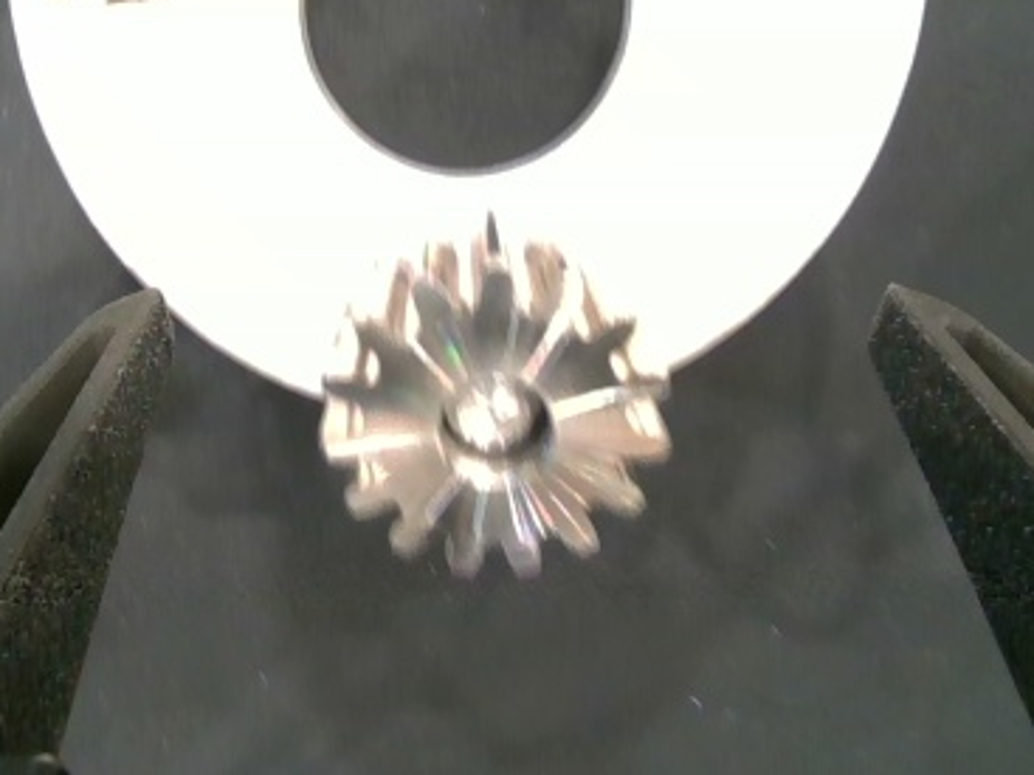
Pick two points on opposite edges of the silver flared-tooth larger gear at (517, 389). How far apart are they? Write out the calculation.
Real size ≈ 3.7 cm
Opposite edges: (398, 518), (595, 305)
Size in pixels = √((595 - 398)² + (518 - 305)²) = 290 px
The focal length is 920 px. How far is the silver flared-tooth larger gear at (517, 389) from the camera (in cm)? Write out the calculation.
Depth = focal length × real size / size in pixels = 920 × 3.7 / 290 = 11.7 cm
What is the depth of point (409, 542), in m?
0.120
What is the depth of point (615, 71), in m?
0.147
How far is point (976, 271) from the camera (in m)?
0.168
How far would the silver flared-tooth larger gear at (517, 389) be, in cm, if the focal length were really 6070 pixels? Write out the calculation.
Depth = focal length × real size / size in pixels = 6070 × 3.7 / 290 = 77.4 cm
